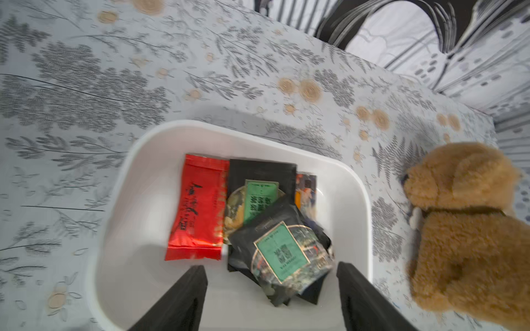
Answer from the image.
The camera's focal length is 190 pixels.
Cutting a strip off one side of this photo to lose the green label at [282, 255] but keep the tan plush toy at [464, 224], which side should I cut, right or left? Left
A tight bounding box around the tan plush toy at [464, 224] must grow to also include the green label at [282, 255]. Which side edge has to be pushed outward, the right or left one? Left
